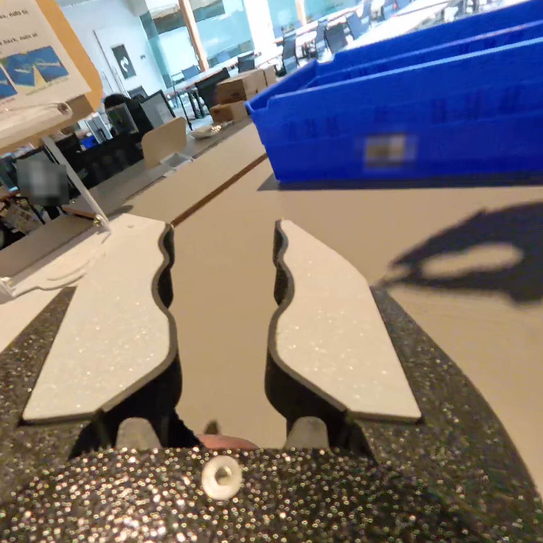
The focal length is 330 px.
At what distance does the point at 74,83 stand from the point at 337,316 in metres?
0.446

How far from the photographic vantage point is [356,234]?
0.976ft

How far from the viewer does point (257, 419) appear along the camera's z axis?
185mm

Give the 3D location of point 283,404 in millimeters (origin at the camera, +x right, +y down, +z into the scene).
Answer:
(2, 29, 76)

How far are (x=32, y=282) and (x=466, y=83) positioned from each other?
0.467 m

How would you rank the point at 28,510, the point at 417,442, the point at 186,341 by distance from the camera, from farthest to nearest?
the point at 186,341 → the point at 417,442 → the point at 28,510

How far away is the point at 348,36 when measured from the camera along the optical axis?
4843 millimetres

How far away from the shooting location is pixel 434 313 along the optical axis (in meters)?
0.217

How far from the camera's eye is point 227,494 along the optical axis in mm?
50

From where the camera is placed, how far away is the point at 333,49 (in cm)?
464.3

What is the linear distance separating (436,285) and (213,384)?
0.517 ft

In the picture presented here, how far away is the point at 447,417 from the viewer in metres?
0.070

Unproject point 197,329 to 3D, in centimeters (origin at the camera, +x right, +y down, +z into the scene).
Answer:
(-5.8, 4.4, 24.9)

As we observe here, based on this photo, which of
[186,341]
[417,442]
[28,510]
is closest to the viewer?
[28,510]

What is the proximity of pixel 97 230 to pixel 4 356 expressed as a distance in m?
0.425

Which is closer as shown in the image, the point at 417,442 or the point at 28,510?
the point at 28,510

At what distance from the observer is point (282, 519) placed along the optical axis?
0.159 ft

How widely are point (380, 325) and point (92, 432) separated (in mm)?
68

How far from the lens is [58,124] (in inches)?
13.95

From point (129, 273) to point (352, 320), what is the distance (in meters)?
0.064

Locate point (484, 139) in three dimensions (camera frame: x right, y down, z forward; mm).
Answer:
(175, -112, 300)
